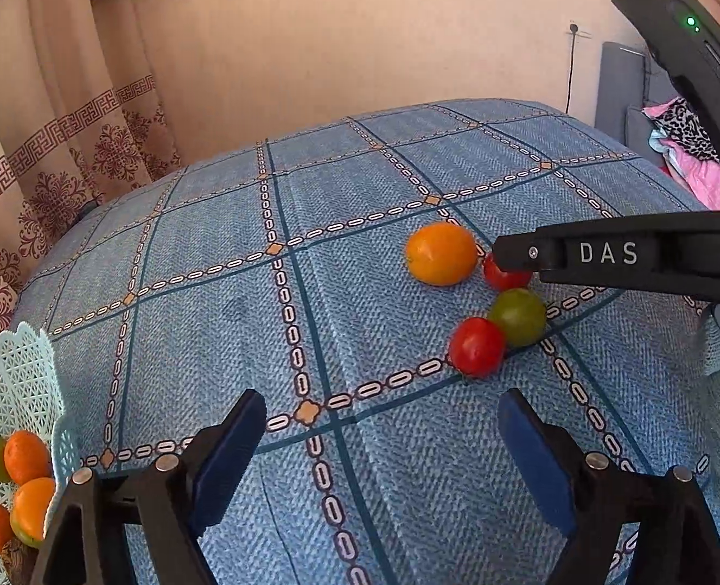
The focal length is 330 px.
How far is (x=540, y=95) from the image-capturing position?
101.1 cm

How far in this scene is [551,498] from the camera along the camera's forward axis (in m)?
0.062

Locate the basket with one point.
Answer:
(9, 383)

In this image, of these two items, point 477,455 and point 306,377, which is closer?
point 477,455

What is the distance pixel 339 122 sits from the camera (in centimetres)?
43.5

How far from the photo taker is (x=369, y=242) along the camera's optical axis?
23.0 cm

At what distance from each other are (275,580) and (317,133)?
0.459 meters

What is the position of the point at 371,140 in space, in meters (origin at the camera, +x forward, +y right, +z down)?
(0.364, 0.012, -0.179)

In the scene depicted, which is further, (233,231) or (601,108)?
(601,108)

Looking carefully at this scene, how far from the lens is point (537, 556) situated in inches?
3.45

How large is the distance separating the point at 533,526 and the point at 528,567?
0.019 m

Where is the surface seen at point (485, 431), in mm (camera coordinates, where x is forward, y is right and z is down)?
(131, 55, 61)

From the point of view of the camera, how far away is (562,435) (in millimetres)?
74

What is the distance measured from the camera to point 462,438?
0.432 ft

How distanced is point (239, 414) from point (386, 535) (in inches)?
3.02

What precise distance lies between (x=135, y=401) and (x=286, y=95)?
1008 millimetres

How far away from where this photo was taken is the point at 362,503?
117 millimetres
